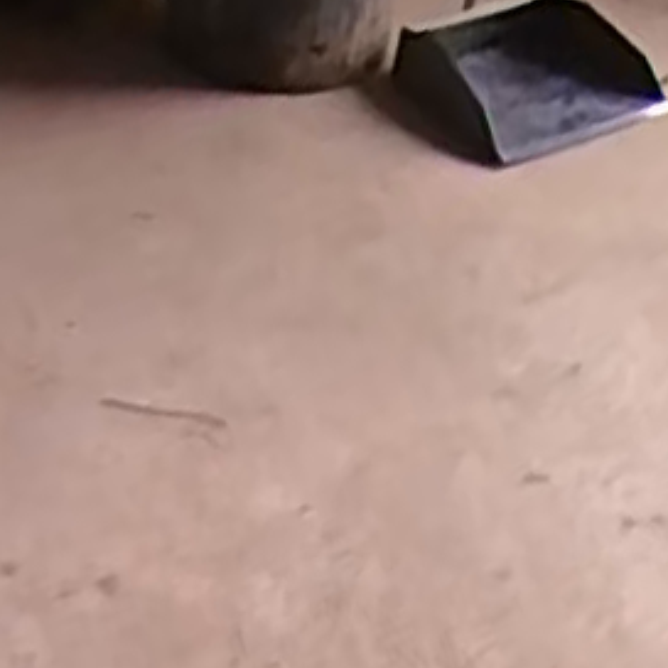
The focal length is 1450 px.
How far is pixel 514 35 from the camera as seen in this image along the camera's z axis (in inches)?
75.86

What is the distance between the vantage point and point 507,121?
5.942 ft

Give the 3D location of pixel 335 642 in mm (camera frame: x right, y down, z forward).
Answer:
(1, 226, 1061)

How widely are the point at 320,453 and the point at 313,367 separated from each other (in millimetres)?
129

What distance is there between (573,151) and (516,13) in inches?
10.66

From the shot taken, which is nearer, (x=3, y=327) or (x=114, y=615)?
(x=114, y=615)

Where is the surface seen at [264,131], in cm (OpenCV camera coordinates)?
(-7.9, -23.0, 165.0)

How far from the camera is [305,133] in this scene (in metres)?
1.667

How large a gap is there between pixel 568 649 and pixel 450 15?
1069mm

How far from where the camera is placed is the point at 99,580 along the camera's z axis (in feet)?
3.584

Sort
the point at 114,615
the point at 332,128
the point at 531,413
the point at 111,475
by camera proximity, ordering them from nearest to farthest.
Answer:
the point at 114,615
the point at 111,475
the point at 531,413
the point at 332,128

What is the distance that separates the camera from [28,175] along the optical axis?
60.55 inches

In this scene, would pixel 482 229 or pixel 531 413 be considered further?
pixel 482 229

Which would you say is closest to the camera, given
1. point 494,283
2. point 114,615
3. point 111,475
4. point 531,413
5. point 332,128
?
point 114,615

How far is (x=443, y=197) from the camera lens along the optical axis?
1.623m

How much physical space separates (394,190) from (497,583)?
59.5cm

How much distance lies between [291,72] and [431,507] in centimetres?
76.1

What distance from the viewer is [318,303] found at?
1.402 metres

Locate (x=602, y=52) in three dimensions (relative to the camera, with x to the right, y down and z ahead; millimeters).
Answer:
(357, -374, 1937)

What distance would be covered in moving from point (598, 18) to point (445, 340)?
79.1cm

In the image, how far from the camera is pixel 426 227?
1541 millimetres

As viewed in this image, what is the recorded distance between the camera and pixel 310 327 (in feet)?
4.512

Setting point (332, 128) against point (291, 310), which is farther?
point (332, 128)
